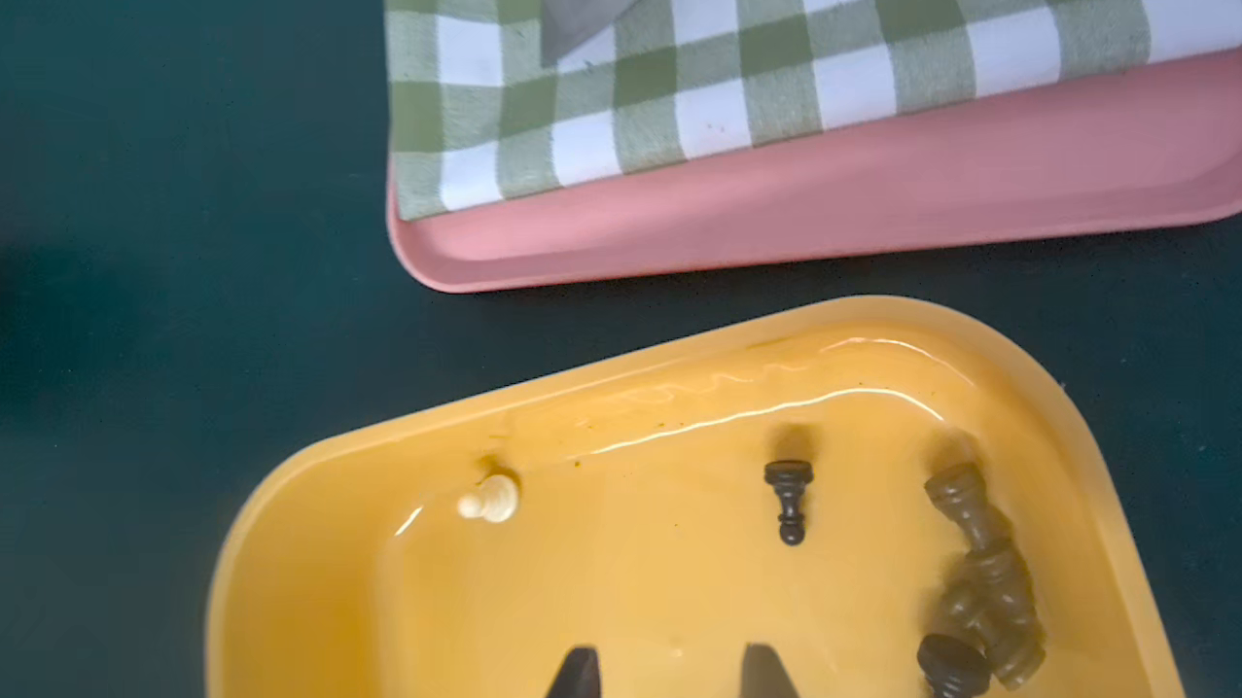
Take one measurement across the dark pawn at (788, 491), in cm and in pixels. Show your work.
Actual size ≈ 2.6 cm
Endpoints: (788, 460), (788, 544)
Size in the image = 544 - 460 = 84 px
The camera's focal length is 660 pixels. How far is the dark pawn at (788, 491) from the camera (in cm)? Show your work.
Distance from the camera = focal length · actual size / size in the image = 660 · 2.6 / 84 = 20.4 cm
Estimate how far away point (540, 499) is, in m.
0.244
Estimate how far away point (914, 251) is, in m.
0.223
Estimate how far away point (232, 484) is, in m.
0.287
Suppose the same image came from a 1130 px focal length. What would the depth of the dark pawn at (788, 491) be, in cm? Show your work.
Distance from the camera = focal length · actual size / size in the image = 1130 · 2.6 / 84 = 35.0 cm
